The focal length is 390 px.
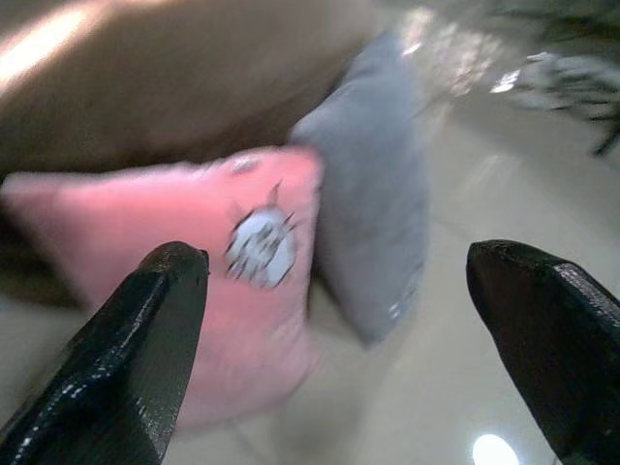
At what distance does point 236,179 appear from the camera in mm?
356

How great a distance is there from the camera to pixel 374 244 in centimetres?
51.6

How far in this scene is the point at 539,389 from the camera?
77mm

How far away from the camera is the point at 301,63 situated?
464 mm

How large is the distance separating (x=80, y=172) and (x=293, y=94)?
241mm

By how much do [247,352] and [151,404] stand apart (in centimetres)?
38.4

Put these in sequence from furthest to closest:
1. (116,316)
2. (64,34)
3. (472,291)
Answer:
(64,34) > (472,291) > (116,316)

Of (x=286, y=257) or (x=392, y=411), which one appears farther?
(x=392, y=411)

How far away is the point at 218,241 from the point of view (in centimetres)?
35.5

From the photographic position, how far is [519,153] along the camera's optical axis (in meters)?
1.013

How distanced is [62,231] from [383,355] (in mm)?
508

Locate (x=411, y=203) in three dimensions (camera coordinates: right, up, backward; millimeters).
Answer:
(136, 35, -524)

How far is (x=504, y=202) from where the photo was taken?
891mm

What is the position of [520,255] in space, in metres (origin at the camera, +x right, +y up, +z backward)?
(0.045, -0.005, -0.084)

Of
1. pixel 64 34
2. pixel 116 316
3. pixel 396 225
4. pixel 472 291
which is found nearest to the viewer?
pixel 116 316

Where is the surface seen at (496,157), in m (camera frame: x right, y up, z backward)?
(0.473, 0.185, -0.991)

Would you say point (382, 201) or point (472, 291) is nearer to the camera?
point (472, 291)

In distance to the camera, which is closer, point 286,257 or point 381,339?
point 286,257

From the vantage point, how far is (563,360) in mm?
69

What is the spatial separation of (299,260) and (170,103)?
0.200 m

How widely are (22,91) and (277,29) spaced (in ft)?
0.861

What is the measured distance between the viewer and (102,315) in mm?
67

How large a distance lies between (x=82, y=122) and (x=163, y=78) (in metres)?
0.081
